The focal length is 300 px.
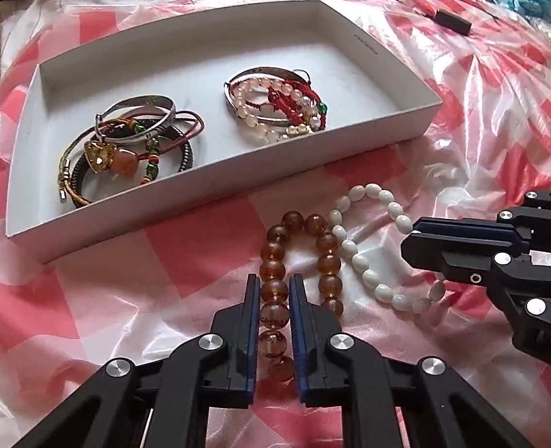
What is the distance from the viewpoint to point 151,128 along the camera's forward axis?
0.512ft

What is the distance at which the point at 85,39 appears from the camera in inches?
9.98

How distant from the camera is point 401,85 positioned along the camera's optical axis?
0.699 feet

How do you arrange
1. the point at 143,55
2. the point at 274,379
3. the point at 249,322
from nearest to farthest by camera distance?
the point at 249,322 < the point at 274,379 < the point at 143,55

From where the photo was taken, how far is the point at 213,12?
0.221m

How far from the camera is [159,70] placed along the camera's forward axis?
21.9 cm

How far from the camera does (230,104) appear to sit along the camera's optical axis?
0.641ft

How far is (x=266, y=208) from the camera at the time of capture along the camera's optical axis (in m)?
0.161

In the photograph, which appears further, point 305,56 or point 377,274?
point 305,56

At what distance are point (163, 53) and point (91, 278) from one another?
20.9 cm

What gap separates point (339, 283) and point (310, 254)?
21 mm

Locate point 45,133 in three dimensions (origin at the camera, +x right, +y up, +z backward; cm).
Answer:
(-18.3, 7.0, -18.0)

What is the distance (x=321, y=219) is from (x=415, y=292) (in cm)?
6.3

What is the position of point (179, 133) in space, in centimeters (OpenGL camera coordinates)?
(-6.0, 5.5, -17.3)

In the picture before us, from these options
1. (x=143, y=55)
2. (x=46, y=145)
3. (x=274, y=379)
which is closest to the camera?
(x=274, y=379)

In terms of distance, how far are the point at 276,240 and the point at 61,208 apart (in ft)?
0.443

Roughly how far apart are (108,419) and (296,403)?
8.2 cm

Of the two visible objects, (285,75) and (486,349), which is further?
(285,75)

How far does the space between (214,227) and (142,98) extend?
0.122 metres

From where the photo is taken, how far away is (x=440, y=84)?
229mm

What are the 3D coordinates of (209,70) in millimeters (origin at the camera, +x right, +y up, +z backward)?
(-55, 127, -222)

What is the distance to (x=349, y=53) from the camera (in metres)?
0.251

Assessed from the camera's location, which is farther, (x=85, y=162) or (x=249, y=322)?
(x=85, y=162)
